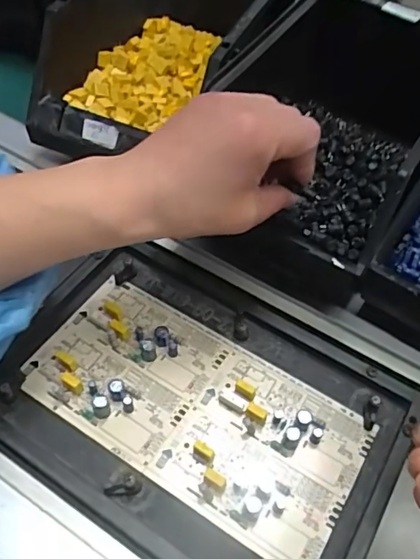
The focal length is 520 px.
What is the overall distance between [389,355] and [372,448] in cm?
6.6

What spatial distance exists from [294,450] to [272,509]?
3.8 centimetres

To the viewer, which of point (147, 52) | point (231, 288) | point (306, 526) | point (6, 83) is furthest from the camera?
point (6, 83)

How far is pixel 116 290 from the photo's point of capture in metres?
0.386

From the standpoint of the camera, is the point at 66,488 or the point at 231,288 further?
the point at 231,288

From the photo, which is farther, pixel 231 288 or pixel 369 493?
pixel 231 288

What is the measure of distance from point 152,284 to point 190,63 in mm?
224

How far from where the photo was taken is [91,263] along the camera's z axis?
15.25 inches

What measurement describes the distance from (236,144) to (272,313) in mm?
151

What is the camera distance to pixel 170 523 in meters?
0.293

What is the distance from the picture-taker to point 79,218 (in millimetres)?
266

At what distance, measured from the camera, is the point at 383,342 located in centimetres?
35.7

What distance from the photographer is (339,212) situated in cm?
35.0

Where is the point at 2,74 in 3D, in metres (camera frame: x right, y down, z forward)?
(-0.223, -0.221, 0.566)

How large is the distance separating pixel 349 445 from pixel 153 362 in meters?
0.137

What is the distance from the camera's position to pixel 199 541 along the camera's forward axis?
287mm

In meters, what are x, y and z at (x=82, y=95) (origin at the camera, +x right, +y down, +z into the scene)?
(-0.108, -0.158, 0.444)

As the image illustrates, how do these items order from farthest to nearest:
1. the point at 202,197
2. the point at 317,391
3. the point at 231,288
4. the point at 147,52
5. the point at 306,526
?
the point at 147,52 > the point at 231,288 > the point at 317,391 > the point at 306,526 > the point at 202,197

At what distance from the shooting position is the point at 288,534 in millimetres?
288

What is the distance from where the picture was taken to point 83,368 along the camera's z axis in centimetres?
34.6

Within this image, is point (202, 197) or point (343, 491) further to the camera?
point (343, 491)

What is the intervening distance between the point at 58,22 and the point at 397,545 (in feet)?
1.561

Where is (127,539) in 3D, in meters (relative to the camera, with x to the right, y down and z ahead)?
(-0.044, 0.141, 0.282)
